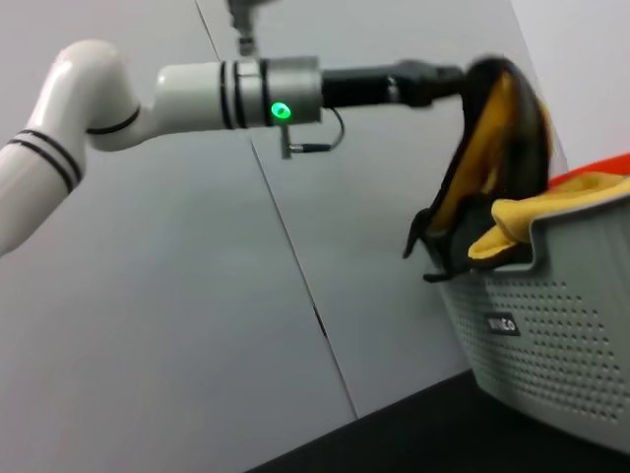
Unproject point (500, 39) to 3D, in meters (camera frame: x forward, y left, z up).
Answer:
(0.814, -0.242, 0.268)

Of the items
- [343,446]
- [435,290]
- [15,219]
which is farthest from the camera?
[435,290]

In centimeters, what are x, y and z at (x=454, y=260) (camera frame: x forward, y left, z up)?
(60.7, -13.5, -2.3)

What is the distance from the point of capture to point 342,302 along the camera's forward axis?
788 millimetres

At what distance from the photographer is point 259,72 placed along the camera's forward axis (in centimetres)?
50.7

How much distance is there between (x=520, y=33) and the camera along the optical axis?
0.826 m

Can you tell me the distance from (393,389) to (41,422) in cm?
43.1

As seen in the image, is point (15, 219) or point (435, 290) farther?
point (435, 290)

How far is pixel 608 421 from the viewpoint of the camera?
1.505 ft

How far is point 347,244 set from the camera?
79.1cm

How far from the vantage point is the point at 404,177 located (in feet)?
2.646

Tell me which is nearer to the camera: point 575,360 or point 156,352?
point 575,360

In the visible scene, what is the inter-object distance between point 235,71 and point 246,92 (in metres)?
0.020

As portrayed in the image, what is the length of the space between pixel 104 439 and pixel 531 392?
48.8cm

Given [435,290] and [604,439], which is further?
[435,290]

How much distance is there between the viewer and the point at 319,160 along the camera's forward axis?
0.776 meters

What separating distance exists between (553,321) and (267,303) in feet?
1.267

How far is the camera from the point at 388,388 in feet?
2.602

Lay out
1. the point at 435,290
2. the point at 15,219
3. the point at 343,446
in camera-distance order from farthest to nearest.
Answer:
1. the point at 435,290
2. the point at 343,446
3. the point at 15,219

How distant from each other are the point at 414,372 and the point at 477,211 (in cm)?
32.1

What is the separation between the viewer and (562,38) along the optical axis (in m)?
0.759

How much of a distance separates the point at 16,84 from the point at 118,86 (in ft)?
0.882

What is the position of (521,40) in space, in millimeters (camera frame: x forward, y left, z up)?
(829, -275, 272)
